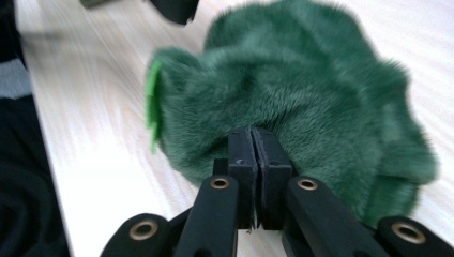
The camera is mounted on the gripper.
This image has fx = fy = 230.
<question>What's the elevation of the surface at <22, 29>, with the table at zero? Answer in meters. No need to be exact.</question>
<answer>~0.00 m</answer>
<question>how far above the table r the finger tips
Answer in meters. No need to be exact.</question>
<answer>~0.06 m</answer>
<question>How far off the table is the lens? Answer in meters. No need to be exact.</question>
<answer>~0.16 m</answer>
